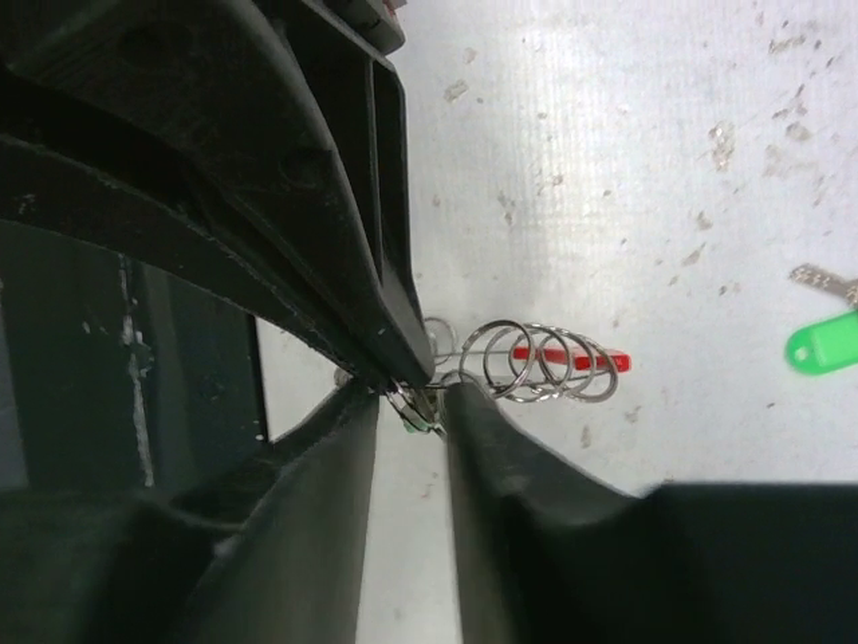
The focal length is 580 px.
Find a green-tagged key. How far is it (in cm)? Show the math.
Position in the image: (837, 342)
Endpoints: (834, 318), (850, 366)
Size in pixels = √((850 - 834)² + (366 - 318)²) = 51 px
Real size ≈ 2.2 cm
Distance from the camera = focal length × real size / size in pixels = 580 × 2.2 / 51 = 25.0 cm
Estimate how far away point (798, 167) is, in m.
0.26
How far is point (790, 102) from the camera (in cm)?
25.5
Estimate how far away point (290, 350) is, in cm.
29.1
